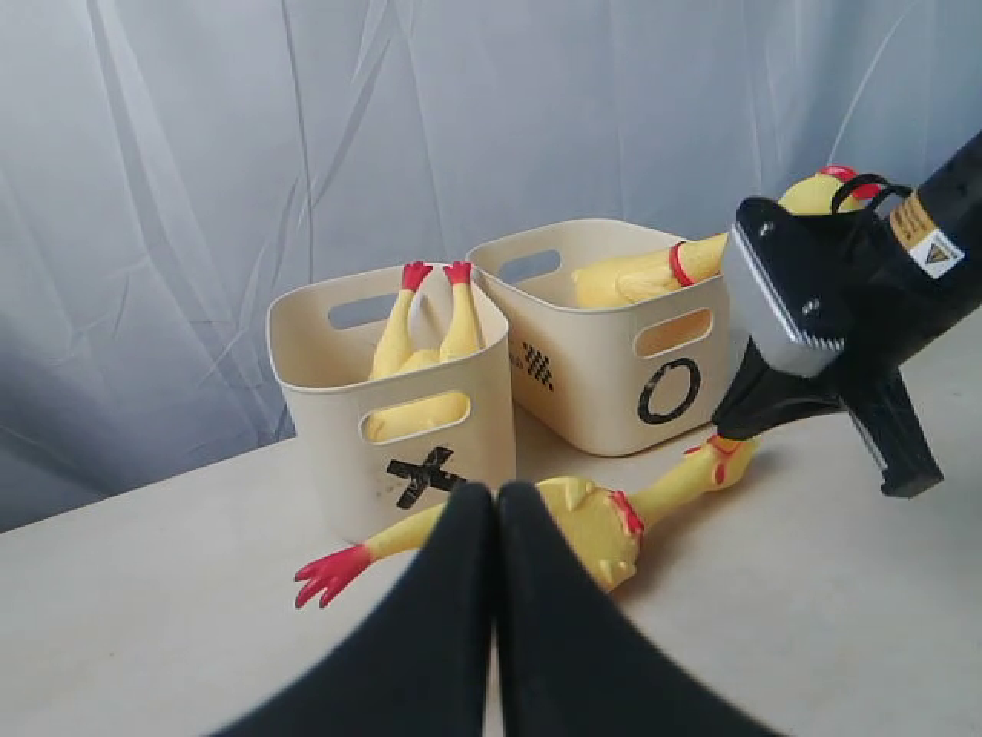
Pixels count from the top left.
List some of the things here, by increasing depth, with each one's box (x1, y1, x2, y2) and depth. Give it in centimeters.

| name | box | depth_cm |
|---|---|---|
| yellow rubber chicken | [295, 435, 756, 608] | 49.2 |
| beige plastic bin | [468, 218, 729, 456] | 60.6 |
| yellow rubber chicken | [365, 261, 483, 442] | 63.2 |
| beige plastic bin | [267, 264, 516, 542] | 72.6 |

